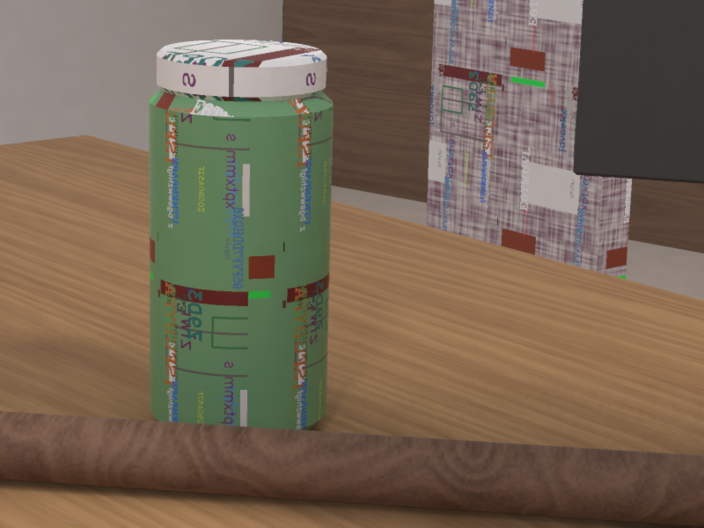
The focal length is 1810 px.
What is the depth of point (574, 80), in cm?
217.4
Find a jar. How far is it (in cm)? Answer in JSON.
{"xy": [239, 234], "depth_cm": 67.5}
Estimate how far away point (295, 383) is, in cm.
69.8
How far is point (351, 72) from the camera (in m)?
4.231
